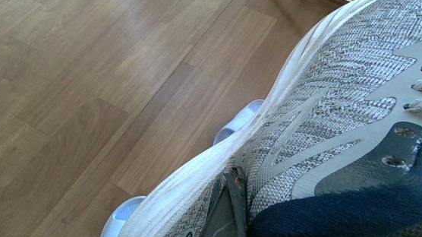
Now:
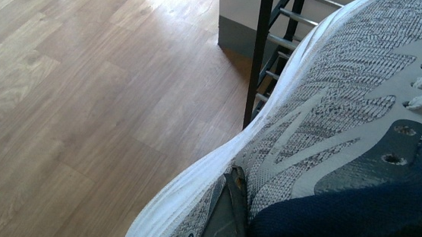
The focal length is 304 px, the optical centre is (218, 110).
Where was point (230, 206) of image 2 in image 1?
on the gripper
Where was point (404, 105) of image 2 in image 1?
moved
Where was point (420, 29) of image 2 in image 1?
moved
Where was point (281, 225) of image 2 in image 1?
on the gripper
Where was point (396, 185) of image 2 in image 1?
on the gripper
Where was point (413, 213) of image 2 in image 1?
on the gripper
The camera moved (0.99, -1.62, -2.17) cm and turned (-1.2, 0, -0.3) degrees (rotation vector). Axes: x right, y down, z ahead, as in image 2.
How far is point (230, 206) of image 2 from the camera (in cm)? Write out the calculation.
Match in image 1: it moves with the camera, so can't triangulate
Depth ≈ 7.3 cm
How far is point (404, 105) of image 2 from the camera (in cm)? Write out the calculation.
Match in image 1: it moved, so can't triangulate
Depth ≈ 8.9 cm
